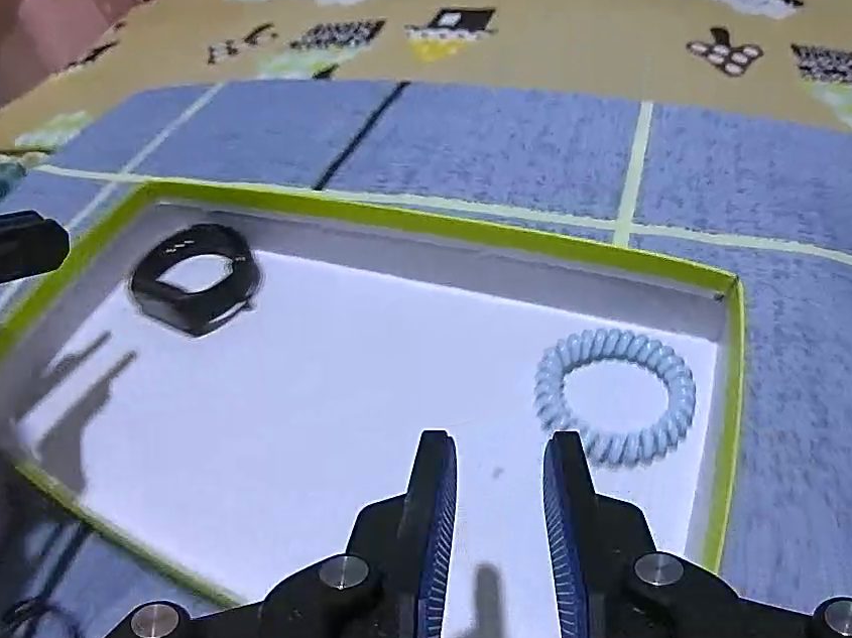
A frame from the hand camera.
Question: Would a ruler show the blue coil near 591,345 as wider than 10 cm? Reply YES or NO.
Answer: NO

